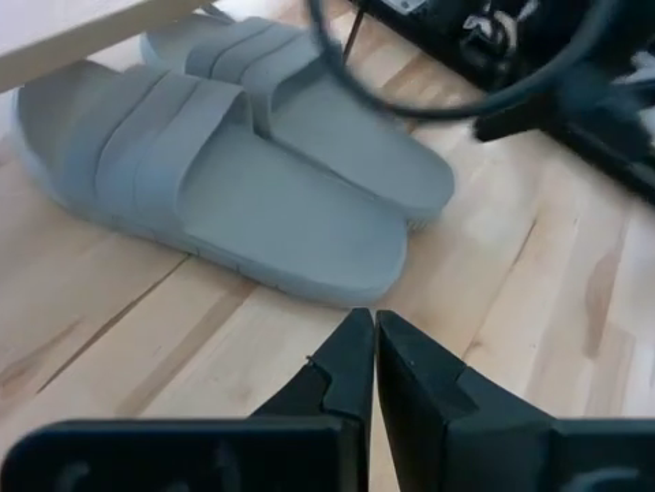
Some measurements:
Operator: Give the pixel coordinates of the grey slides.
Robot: x=221, y=178
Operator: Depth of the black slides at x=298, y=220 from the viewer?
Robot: not in view
